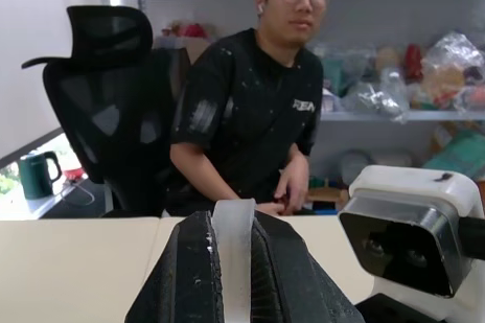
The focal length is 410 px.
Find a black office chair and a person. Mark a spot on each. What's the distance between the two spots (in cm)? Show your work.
Black office chair: pixel (108, 97), depth ~ 107.6 cm
Person: pixel (255, 108), depth ~ 101.3 cm
Difference in the image plane ~ 37.6 cm
Depth difference = 107.6 - 101.3 = 6.3 cm
Distance = sqrt(difference in the image plane**2 + depth difference**2) = sqrt(37.6**2 + 6.3**2) = 38.1 cm
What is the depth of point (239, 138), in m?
1.037
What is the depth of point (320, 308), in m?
0.065
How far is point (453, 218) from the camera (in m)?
0.143
